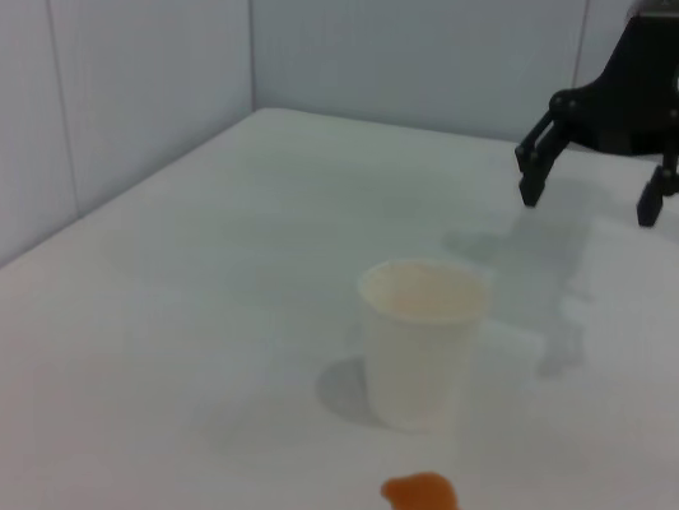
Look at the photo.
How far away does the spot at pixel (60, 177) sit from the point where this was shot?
About 661 millimetres.

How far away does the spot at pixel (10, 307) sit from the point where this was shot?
About 541 millimetres.

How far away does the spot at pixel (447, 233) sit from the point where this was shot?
About 695 millimetres.

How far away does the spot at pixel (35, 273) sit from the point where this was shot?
About 588 millimetres.

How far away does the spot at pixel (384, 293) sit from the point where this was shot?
About 459 millimetres.

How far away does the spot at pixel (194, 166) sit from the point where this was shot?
About 809 millimetres.

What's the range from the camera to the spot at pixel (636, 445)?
About 448 millimetres.

